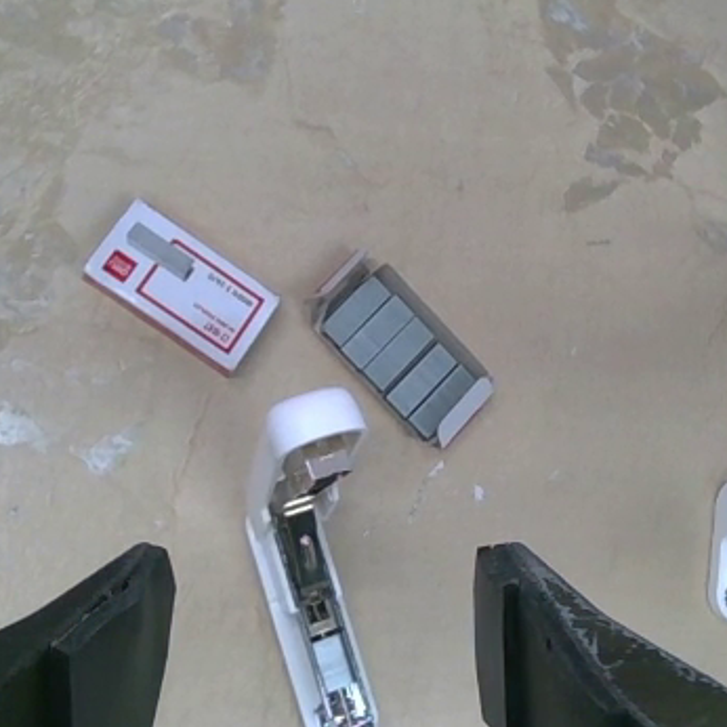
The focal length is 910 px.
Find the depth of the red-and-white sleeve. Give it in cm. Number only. 35.1
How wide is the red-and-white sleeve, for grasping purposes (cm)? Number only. 3.7
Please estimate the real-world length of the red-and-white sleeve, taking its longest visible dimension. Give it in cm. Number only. 6.9
